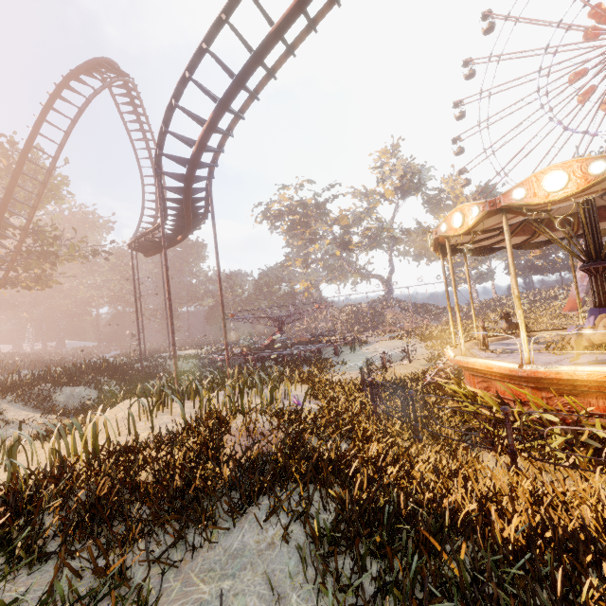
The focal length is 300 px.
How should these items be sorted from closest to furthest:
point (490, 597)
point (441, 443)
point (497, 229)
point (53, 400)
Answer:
point (490, 597) < point (441, 443) < point (497, 229) < point (53, 400)

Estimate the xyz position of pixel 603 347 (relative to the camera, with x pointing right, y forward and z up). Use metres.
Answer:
(7.02, 7.07, -1.05)

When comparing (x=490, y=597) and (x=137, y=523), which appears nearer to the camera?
(x=490, y=597)

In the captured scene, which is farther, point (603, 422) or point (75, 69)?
point (75, 69)

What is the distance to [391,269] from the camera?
5984 cm

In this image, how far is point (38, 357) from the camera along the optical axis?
46.7m

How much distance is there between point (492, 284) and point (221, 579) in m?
90.0

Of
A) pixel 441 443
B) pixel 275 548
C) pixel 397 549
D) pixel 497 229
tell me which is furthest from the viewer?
pixel 497 229

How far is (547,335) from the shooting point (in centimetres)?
1094

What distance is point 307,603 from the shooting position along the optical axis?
252cm

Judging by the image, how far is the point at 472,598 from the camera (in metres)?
2.30

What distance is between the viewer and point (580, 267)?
8.16 metres

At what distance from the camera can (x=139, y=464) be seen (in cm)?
531

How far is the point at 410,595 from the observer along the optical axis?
2277 millimetres

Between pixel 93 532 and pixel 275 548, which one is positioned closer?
pixel 275 548

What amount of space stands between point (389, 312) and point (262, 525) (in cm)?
5084

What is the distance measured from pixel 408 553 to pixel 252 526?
180cm

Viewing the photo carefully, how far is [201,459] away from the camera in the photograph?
5.15 m

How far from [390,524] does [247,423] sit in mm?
3810

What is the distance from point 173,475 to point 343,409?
19.6ft

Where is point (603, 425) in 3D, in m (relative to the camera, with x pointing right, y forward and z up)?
(5.26, 5.30, -2.14)

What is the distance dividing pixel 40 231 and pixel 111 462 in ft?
80.5

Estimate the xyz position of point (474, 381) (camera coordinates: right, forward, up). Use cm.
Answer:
(464, 819, -211)
